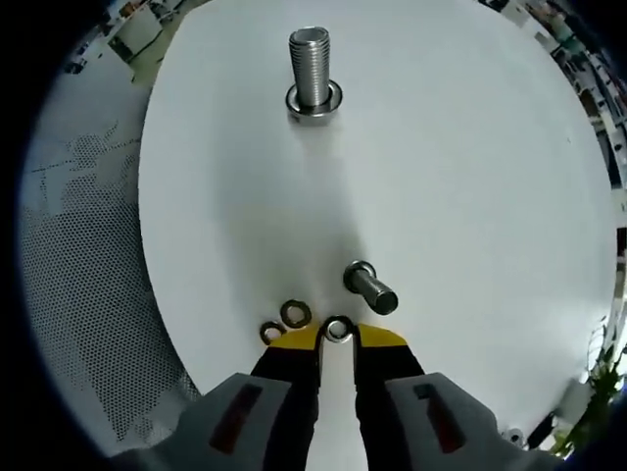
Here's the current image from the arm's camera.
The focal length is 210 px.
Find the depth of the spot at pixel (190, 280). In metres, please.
0.125 metres.
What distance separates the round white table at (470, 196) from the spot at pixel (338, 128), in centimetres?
Just about 11.2 centimetres.
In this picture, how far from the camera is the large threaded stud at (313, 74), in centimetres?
Roughly 8.6 centimetres.
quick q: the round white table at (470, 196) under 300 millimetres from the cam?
yep
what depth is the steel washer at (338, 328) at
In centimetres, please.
12.4 centimetres or so.
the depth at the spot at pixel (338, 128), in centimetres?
About 13.0 centimetres from the camera.
